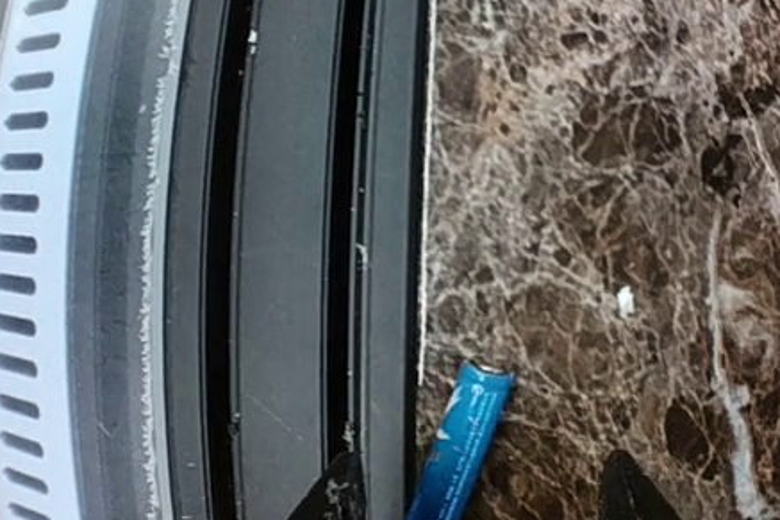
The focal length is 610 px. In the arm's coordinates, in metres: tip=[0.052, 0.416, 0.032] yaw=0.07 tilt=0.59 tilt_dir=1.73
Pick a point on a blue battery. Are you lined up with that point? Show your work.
Blue battery: pixel (482, 390)
Where the gripper would land: (488, 446)
Offset right in the image ≈ 0.000 m
Offset up in the image ≈ 0.012 m
Image right, in the arm's axes = (cos(yaw), sin(yaw)) = (cos(0.07), sin(0.07)) = (0.998, 0.070)
Image up, in the arm's axes = (-sin(yaw), cos(yaw)) = (-0.070, 0.998)
Move = offset right × image right + offset up × image up = 0.000 × (0.998, 0.070) + 0.012 × (-0.070, 0.998) = (-0.001, 0.012) m
New position = tip + move = (0.052, 0.416) + (-0.001, 0.012) = (0.051, 0.428) m
Length of the move = √((-0.001)² + 0.012²) = 0.012 m
Lined up (within 0.02 m)? 0.012 < 0.02, so yes
